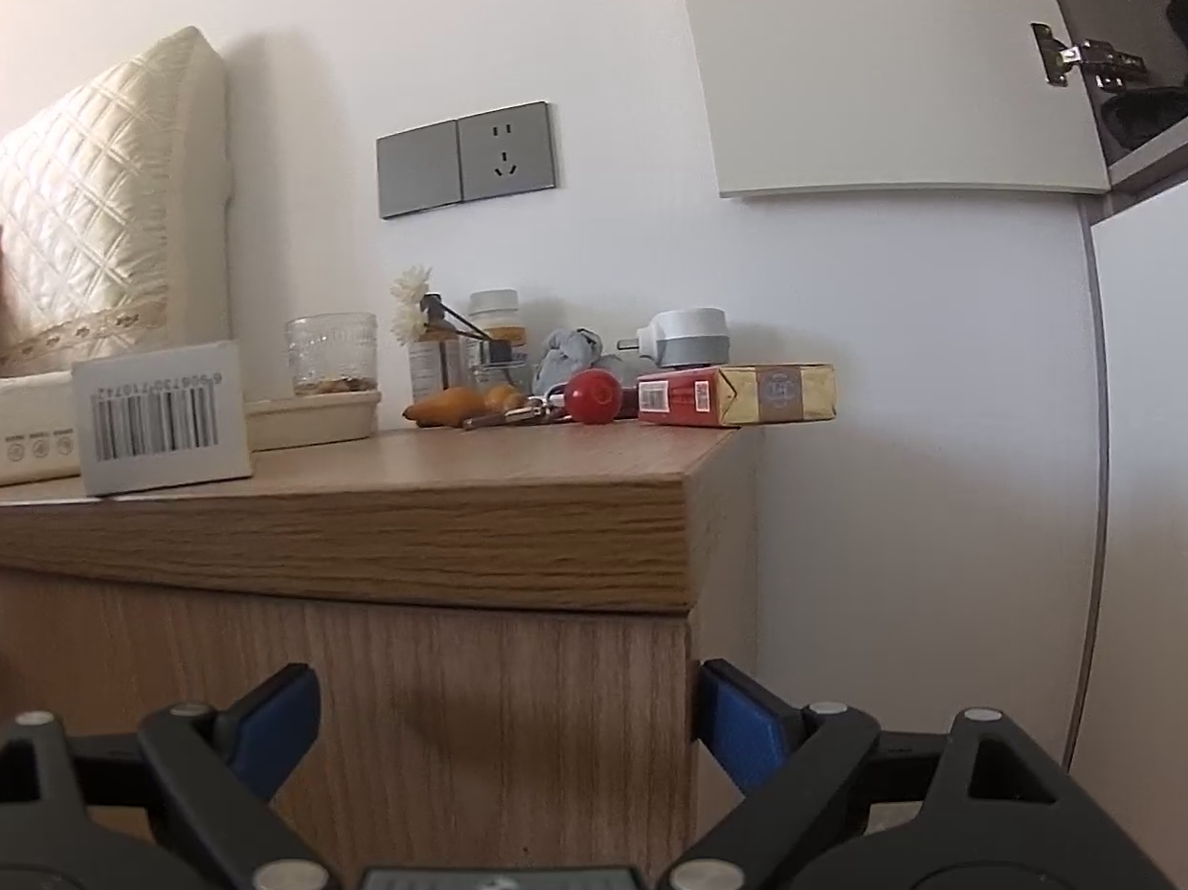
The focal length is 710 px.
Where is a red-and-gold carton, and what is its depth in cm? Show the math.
Pixel: (738, 392)
Endpoints: (736, 366), (737, 428)
Size in the image = √((737 − 736)² + (428 − 366)²) = 62 px
Actual size ≈ 2.2 cm
Depth = focal length × actual size ÷ size in the image = 710 × 2.2 ÷ 62 = 25.2 cm
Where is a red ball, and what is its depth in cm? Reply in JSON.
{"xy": [594, 392], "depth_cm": 36.4}
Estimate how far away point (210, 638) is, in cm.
18.2
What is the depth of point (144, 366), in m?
0.180
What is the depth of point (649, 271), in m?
0.563
